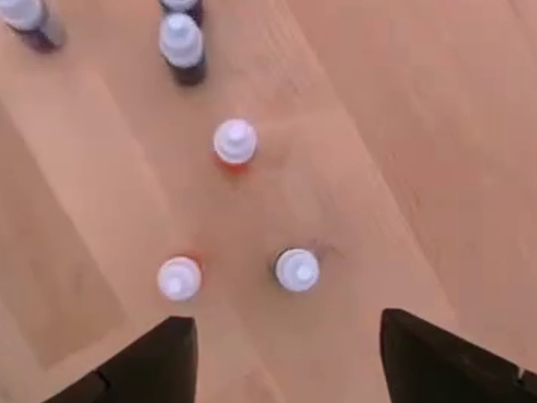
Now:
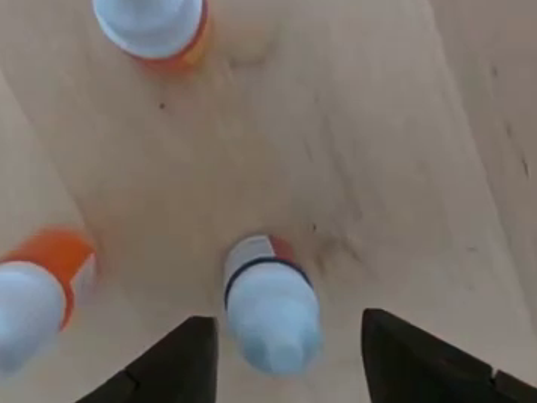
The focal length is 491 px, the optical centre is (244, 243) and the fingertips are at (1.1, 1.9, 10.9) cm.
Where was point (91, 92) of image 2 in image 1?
[200, 183]
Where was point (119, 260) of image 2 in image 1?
[217, 264]
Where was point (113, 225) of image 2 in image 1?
[213, 248]
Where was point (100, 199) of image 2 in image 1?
[204, 235]
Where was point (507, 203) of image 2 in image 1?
[414, 222]
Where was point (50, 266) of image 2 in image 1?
[192, 260]
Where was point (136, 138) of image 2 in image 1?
[223, 203]
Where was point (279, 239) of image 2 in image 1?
[299, 247]
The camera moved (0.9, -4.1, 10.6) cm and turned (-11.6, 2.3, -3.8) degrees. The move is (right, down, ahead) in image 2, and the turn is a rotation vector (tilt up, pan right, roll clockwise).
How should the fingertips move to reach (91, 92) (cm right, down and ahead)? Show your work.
Match in image 1: (200, 183)
Lens distortion: small
With the camera's turn undone = (200, 183) rotated by (11.6, -2.3, 3.8) degrees = (185, 74)
Shift in x = 185 - 91 = 94 px
Pixels from centre = 185 - 244 = -59 px
Depth = (focal length · move right - pixels from centre · move ahead) / shift = (491 · 0.9 - (-59) · 10.6) / 94 = (441.9 - (-625.4)) / 94 = 1067.3 / 94 = 11.4 cm
Right of the camera = (x - centre x) · depth / focal length = (91 - 244) · 11.4 / 491 = -3.6 cm
Down from the camera = (y - centre y) · depth / focal length = (92 - 243) · 11.4 / 491 = -3.5 cm
From the fingertips = (right, down, depth) - fingertips = (-3.6, -3.5, 11.4) - (1.1, 1.9, 10.9) = (-4.7, -5.4, 0.5) cm
Is that point where the fingertips would close? no
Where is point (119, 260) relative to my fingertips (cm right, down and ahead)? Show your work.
Match in image 1: (217, 264)
Lens distortion: small
With the camera's turn undone = (217, 264) rotated by (11.6, -2.3, 3.8) degrees = (199, 161)
Shift in y = 161 - 260 = -99 px
Pixels from centre = 161 - 243 = -82 px
Depth = (focal length · move down - pixels from centre · move ahead) / shift = (491 · (-4.1) - (-82) · 10.6) / (-99) = (-2013.1 - (-869.2)) / (-99) = -1143.9 / (-99) = 11.6 cm
Right of the camera = (x - centre x) · depth / focal length = (119 - 244) · 11.6 / 491 = -3.0 cm
Down from the camera = (y - centre y) · depth / focal length = (260 - 243) · 11.6 / 491 = 0.4 cm
From the fingertips = (right, down, depth) - fingertips = (-3.0, 0.4, 11.6) - (1.1, 1.9, 10.9) = (-4.1, -1.5, 0.7) cm
Is that point where the fingertips would close? maybe
